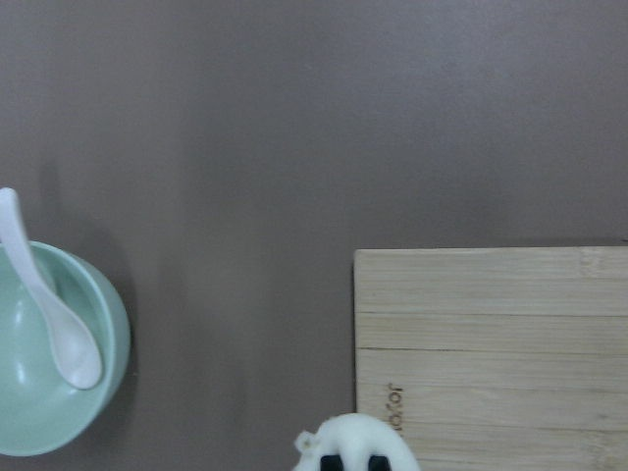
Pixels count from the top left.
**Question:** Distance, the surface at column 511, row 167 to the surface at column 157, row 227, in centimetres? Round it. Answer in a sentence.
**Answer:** The surface at column 157, row 227 lies at a distance from the surface at column 511, row 167 of about 25 cm.

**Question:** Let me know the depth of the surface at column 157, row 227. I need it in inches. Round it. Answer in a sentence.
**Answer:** The camera is separated from the surface at column 157, row 227 by 13 in.

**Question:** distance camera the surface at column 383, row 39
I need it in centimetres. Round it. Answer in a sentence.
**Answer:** From the lens, the surface at column 383, row 39 is about 32 cm away.

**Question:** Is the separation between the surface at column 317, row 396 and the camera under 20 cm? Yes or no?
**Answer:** No.

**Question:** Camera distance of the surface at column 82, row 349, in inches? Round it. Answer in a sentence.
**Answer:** The surface at column 82, row 349 lies at roughly 13 in from the camera.

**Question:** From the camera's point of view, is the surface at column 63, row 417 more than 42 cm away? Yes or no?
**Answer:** No.

